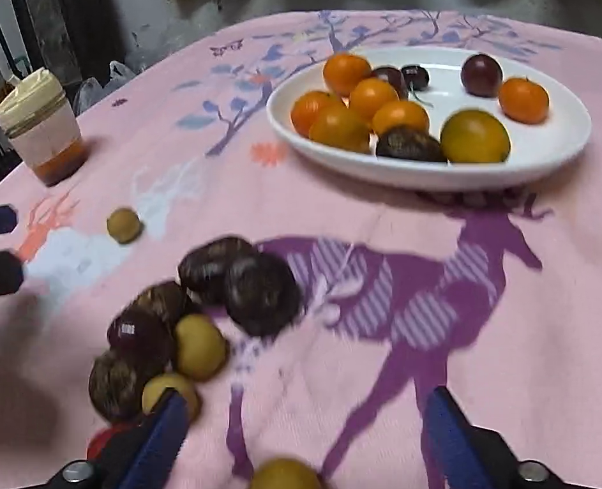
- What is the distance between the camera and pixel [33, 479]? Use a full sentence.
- Pixel [33, 479] is at a depth of 13.7 cm.
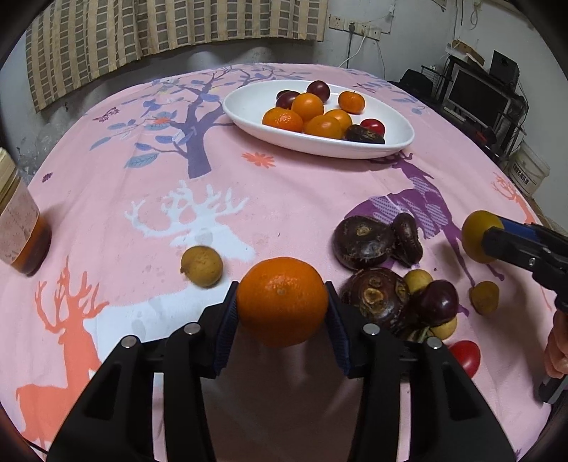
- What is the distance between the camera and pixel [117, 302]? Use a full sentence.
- Pixel [117, 302] is at a depth of 11.0 cm.
